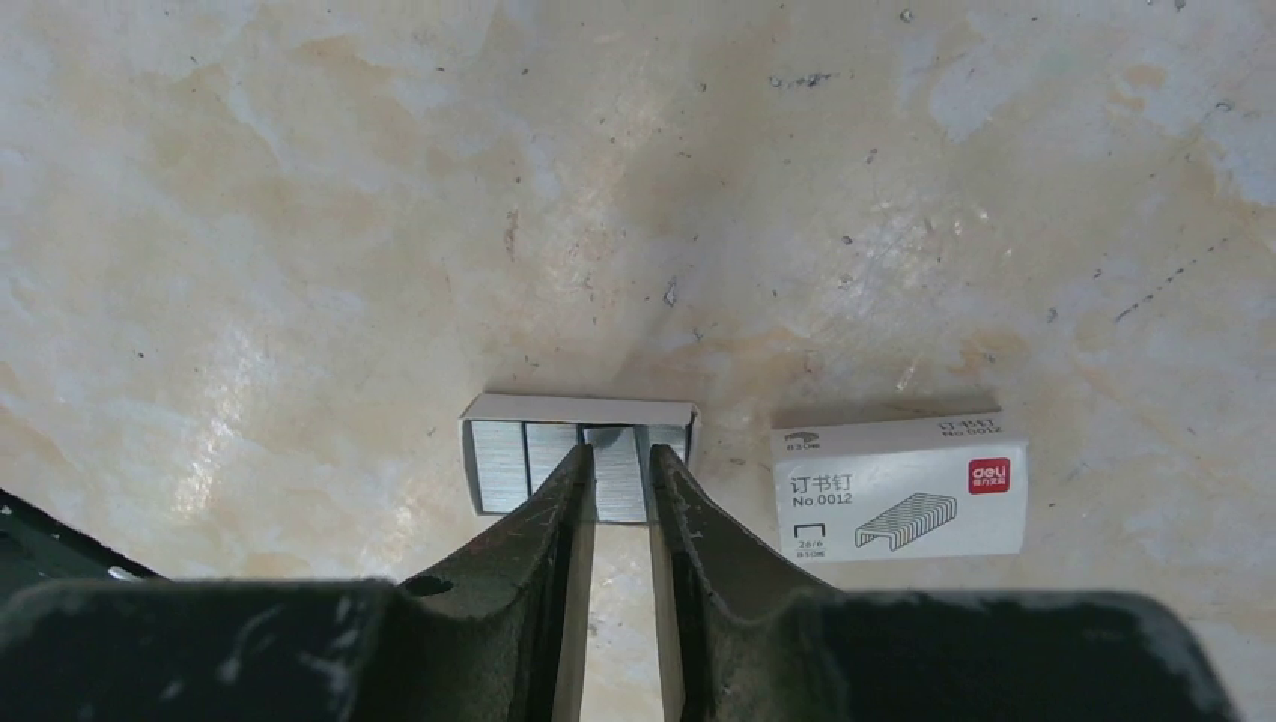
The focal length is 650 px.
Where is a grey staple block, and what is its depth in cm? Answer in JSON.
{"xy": [498, 435], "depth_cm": 15.6}
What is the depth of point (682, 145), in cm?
13.7
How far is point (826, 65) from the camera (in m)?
0.127
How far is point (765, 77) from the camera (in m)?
0.130
